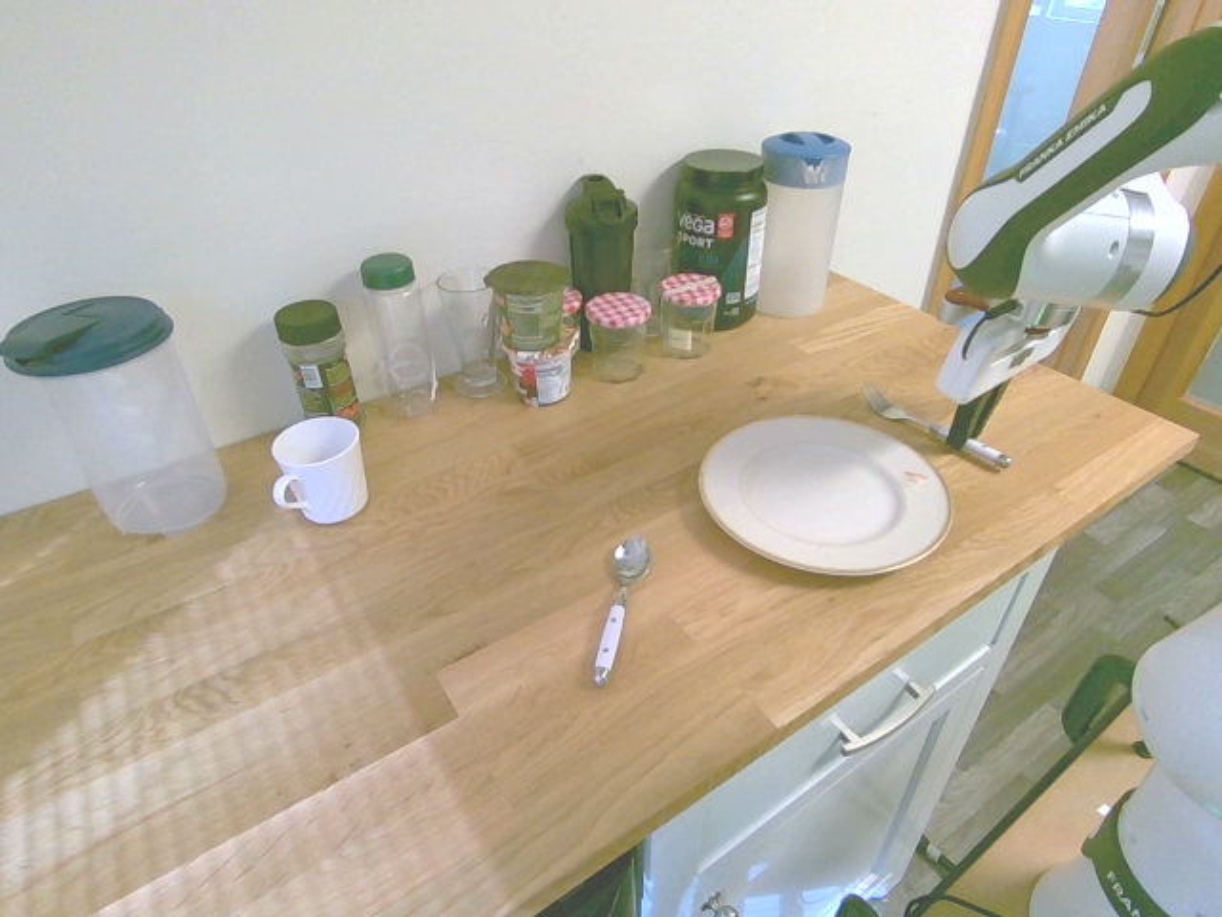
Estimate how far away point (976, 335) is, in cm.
70.5
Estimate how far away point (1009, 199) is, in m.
0.574
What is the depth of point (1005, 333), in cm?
71.4
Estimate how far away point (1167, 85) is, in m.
0.445
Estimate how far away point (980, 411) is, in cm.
80.8
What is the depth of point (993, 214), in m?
0.587
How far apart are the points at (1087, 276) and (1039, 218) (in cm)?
8.5
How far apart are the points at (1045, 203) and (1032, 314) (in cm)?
20.5
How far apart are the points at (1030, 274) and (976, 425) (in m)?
0.262
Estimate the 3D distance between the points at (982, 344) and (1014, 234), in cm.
15.9
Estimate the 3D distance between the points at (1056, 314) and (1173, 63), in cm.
29.9
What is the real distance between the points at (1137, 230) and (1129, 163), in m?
0.125
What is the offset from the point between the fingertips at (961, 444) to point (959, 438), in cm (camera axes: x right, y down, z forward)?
-1.0, -0.6, -1.7
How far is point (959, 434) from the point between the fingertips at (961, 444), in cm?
2.5
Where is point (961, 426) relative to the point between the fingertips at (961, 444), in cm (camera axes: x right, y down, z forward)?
-1.3, -1.9, -2.7
